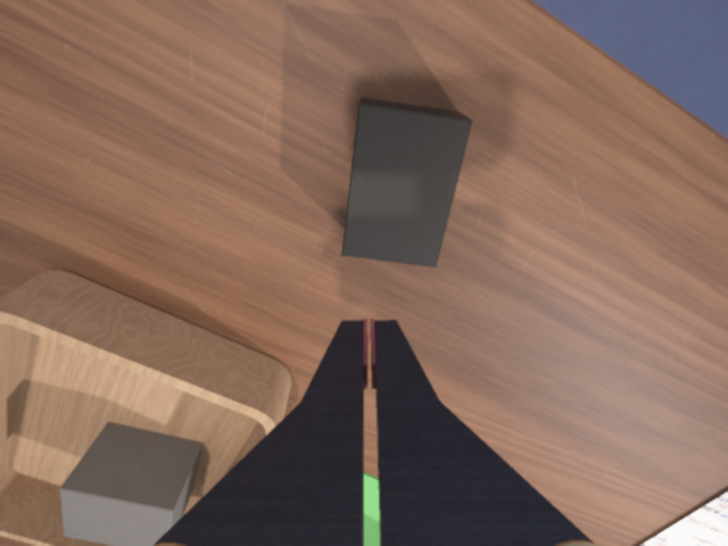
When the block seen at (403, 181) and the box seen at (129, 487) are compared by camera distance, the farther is the box.
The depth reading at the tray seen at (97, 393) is 26 centimeters.
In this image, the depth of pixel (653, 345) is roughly 24 centimeters.
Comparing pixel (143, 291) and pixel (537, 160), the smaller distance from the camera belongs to pixel (537, 160).
